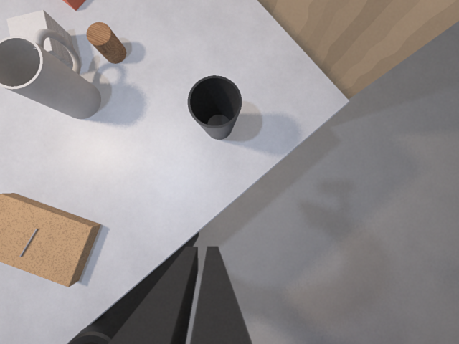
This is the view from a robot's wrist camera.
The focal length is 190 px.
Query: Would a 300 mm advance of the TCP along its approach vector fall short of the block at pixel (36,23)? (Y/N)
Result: N.
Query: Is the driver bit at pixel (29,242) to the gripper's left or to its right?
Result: left
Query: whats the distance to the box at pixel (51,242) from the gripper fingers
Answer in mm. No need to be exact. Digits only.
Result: 320
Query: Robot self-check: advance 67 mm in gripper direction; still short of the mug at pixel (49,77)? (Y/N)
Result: Y.
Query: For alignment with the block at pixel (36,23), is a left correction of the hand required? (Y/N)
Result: Y.
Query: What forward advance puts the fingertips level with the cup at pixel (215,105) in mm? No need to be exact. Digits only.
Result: 208
